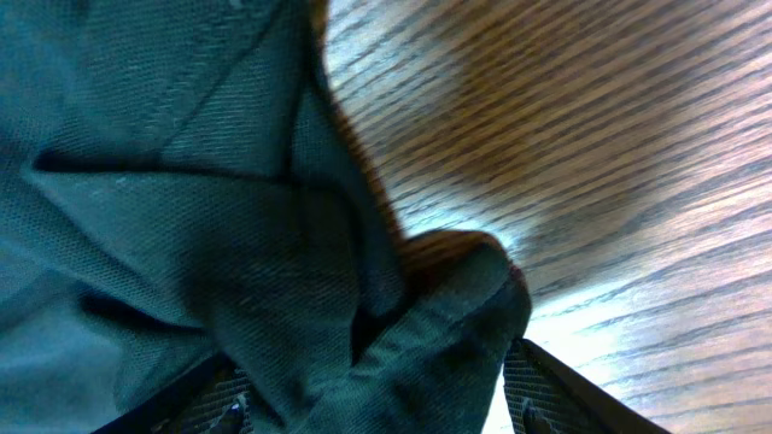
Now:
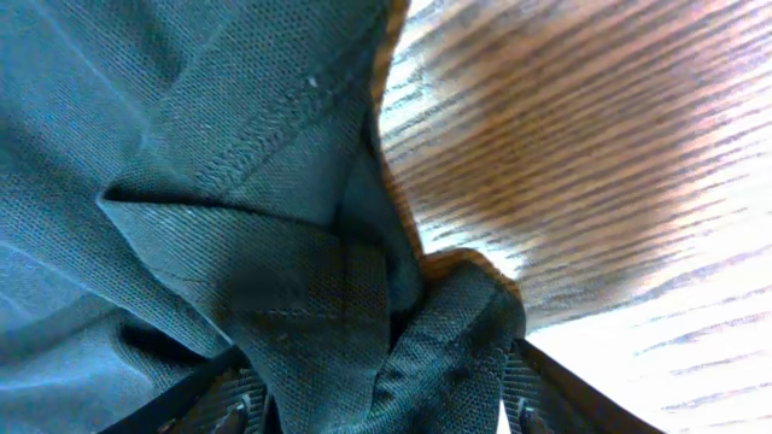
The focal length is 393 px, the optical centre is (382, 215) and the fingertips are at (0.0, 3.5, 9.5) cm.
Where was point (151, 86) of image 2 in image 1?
[67, 23]
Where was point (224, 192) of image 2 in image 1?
[164, 143]
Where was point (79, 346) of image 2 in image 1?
[44, 321]
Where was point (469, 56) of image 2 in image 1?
out of view
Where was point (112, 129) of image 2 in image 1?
[35, 80]
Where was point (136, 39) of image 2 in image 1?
out of view
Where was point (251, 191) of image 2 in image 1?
[191, 140]
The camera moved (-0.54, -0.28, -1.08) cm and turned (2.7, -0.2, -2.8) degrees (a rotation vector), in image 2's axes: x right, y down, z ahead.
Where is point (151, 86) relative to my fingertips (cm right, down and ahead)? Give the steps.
Same point in image 1: (67, 23)
Lens distortion: small
Without the rotation = (67, 23) rotated by (-2.7, 0.2, 2.8) degrees = (85, 31)
Parallax in x = 85 - 151 = -66 px
Pixels from centre = 85 - 382 = -297 px
Depth = (focal length * move right - pixels from centre * move ahead) / parallax = (393 * (-0.54) - (-297) * (-1.08)) / (-66) = (-212.22 - 320.76) / (-66) = -532.98 / (-66) = 8.1 cm
Right of the camera = (x - centre x) * depth / focal length = (151 - 382) * 8.1 / 393 = -4.8 cm
Down from the camera = (y - centre y) * depth / focal length = (86 - 215) * 8.1 / 393 = -2.7 cm
Offset = (right, down, depth) - fingertips = (-4.8, -2.7, 8.1) - (0.0, 3.5, 9.5) = (-4.8, -6.2, -1.4) cm
Between the fingers? no
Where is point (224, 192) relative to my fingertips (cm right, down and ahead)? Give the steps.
Same point in image 1: (164, 143)
Lens distortion: small
Without the rotation = (164, 143) rotated by (-2.7, 0.2, 2.8) degrees = (171, 152)
Parallax in x = 171 - 224 = -53 px
Pixels from centre = 171 - 382 = -211 px
Depth = (focal length * move right - pixels from centre * move ahead) / parallax = (393 * (-0.54) - (-211) * (-1.08)) / (-53) = (-212.22 - 227.88) / (-53) = -440.1 / (-53) = 8.3 cm
Right of the camera = (x - centre x) * depth / focal length = (224 - 382) * 8.3 / 393 = -3.3 cm
Down from the camera = (y - centre y) * depth / focal length = (192 - 215) * 8.3 / 393 = -0.5 cm
Offset = (right, down, depth) - fingertips = (-3.3, -0.5, 8.3) - (0.0, 3.5, 9.5) = (-3.3, -4.0, -1.2) cm
Between the fingers? no
